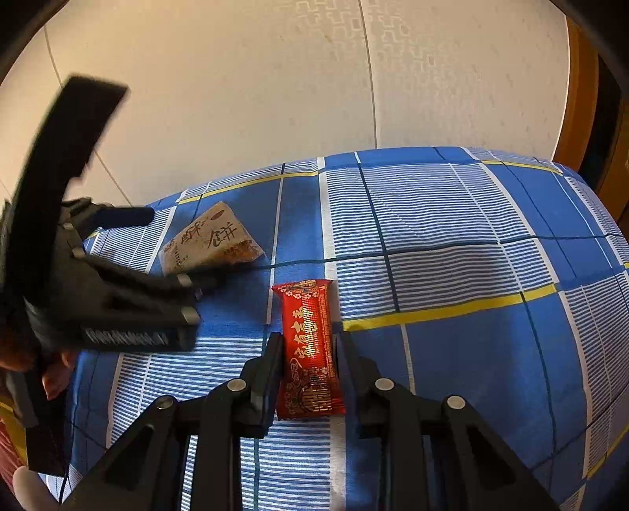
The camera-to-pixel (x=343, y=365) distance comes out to 94 millimeters.
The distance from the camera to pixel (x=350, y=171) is 211 millimeters.
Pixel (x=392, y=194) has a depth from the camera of 185 millimeters.
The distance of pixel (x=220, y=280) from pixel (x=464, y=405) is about 165 millimeters.
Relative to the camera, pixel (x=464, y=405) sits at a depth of 59 millimeters.
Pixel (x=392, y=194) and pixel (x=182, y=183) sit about 283 millimeters from each other.
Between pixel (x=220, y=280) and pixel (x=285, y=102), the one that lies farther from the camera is pixel (x=285, y=102).
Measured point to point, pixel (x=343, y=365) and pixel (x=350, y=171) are 180 millimeters apart.
